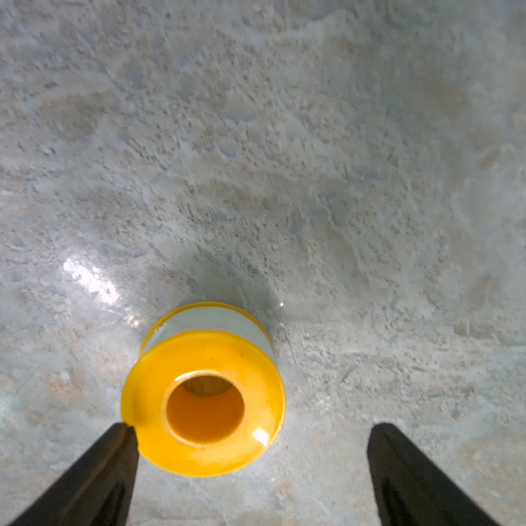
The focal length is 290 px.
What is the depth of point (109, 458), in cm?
7.8
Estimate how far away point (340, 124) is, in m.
0.107
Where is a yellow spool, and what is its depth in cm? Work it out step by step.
Position in the image: (215, 355)
Edge pixels: (121, 412), (277, 370)
Span in the image = sqrt((277 - 121)^2 + (412 - 370)^2) = 162 px
Real span ≈ 5.4 cm
Depth = focal length * real span / span in the image = 290 * 5.4 / 162 = 9.7 cm
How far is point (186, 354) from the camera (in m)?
0.096
